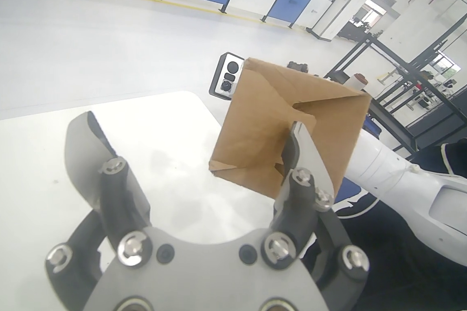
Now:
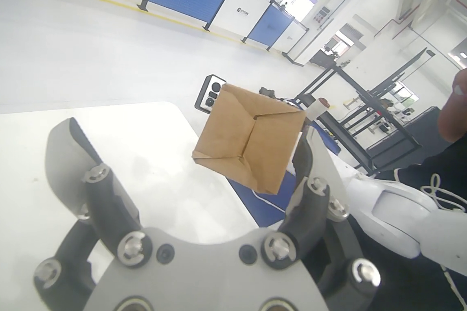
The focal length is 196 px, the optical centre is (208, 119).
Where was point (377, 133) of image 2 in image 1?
[416, 109]
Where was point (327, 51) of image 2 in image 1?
[356, 22]
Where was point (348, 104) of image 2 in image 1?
[383, 79]
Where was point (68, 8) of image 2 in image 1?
[83, 6]
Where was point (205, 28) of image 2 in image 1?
[222, 11]
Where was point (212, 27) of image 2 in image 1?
[229, 9]
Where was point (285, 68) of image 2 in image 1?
[310, 45]
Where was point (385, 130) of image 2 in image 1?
[425, 105]
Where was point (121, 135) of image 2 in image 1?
[138, 129]
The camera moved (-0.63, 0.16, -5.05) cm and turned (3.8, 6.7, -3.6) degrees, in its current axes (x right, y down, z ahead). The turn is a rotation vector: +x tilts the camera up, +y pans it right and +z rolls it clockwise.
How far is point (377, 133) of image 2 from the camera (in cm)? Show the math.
In image 1: (416, 109)
Lens distortion: too large to triangulate
Depth by eye ≈ 478.4 cm
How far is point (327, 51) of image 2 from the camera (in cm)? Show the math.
In image 1: (356, 22)
Lens distortion: too large to triangulate
Depth by eye ≈ 622.7 cm
